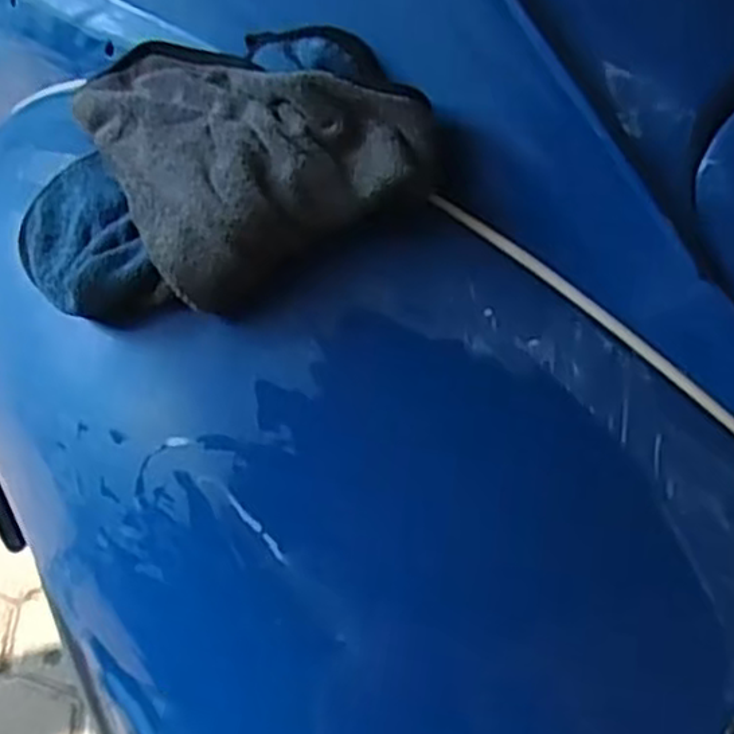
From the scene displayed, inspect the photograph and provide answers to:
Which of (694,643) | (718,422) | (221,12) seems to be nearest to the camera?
(694,643)

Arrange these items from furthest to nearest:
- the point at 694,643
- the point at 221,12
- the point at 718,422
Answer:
the point at 221,12, the point at 718,422, the point at 694,643

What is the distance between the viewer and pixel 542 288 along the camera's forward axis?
43.7 centimetres

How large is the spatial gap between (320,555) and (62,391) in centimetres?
15.5

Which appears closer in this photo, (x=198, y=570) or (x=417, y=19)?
(x=198, y=570)

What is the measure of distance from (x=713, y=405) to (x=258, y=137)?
0.246 metres

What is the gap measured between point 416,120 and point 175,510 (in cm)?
21.2

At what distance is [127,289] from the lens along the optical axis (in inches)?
16.39

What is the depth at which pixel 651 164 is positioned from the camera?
407 millimetres

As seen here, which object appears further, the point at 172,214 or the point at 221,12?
the point at 221,12

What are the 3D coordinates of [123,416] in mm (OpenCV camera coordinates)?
(-114, 23, 424)

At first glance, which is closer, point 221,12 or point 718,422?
point 718,422

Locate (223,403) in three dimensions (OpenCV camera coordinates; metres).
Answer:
(-0.064, 0.017, 0.408)

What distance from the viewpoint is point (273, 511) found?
0.391 m

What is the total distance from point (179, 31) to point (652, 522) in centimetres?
37.7

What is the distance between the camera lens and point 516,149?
433 millimetres

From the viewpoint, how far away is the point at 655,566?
389 mm

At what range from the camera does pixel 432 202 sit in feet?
1.449

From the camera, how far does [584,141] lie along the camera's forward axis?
1.383 ft

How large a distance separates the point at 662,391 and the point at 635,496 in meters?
0.054

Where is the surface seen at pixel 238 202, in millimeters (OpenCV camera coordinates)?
(-57, -73, 407)

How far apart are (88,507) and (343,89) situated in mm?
232

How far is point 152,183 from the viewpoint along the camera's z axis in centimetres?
44.0
